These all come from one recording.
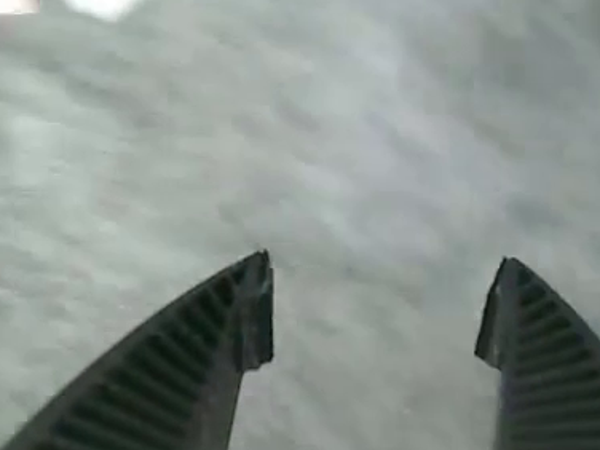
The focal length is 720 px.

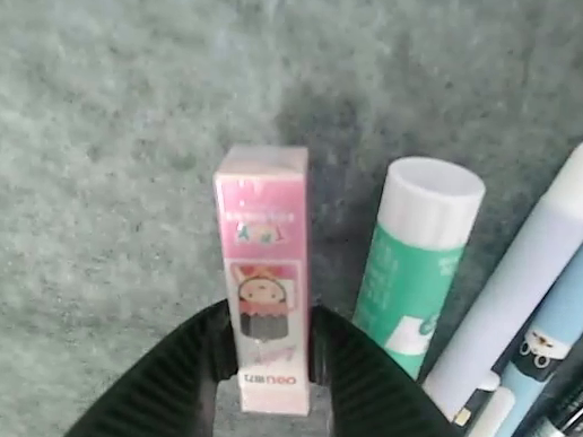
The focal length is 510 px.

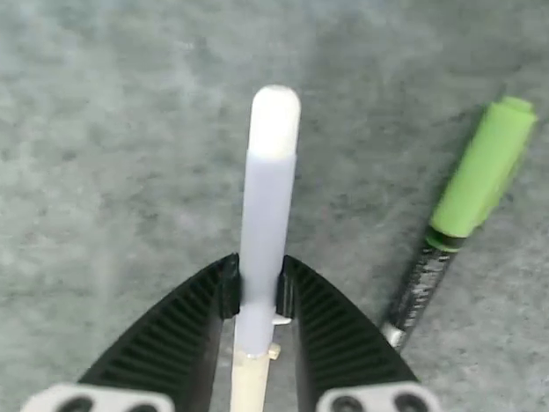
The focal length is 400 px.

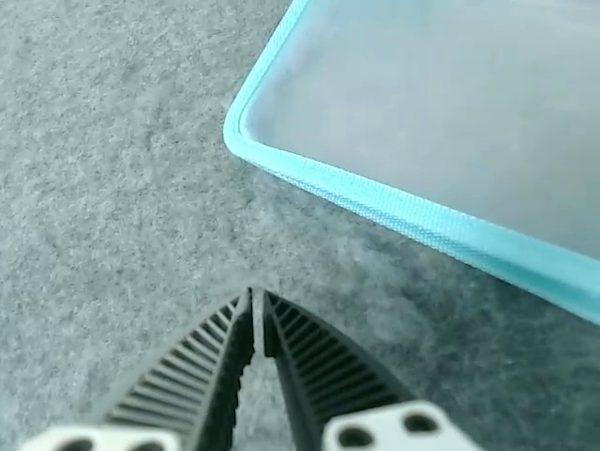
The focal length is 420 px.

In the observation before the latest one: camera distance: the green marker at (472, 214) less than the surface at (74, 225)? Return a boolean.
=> true
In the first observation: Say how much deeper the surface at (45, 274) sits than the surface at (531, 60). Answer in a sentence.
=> Measured from the camera, the surface at (45, 274) sits behind the surface at (531, 60) by 29 millimeters.
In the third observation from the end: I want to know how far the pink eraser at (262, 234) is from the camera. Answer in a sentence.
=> The distance from the camera to the pink eraser at (262, 234) is 102 millimeters.
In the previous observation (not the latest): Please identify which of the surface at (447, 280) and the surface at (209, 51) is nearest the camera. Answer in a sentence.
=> Of the surface at (209, 51) and the surface at (447, 280), the one nearer the lens is the surface at (209, 51).
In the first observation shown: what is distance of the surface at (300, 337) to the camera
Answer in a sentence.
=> The surface at (300, 337) appears at a camera distance of 217 millimeters.
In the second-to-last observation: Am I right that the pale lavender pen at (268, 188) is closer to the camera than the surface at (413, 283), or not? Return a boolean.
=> true
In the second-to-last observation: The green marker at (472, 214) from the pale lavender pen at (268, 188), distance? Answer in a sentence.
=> As the crow flies, the green marker at (472, 214) to the pale lavender pen at (268, 188) is 63 millimeters.
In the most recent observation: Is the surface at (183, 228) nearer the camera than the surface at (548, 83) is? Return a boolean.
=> false
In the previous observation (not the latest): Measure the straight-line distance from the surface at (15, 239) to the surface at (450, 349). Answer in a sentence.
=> The Euclidean distance from the surface at (15, 239) to the surface at (450, 349) measures 168 millimeters.
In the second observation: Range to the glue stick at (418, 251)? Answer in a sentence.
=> The z-distance from the camera to the glue stick at (418, 251) is 107 millimeters.
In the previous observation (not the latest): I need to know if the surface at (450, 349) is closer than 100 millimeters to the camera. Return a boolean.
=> false
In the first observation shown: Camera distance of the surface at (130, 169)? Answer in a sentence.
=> From the lens, the surface at (130, 169) is about 198 millimeters away.
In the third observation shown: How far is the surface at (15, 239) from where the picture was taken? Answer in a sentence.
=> Looking through the camera, the surface at (15, 239) is about 145 millimeters away.
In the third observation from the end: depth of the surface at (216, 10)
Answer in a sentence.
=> From where the picture was taken, the surface at (216, 10) is about 109 millimeters away.
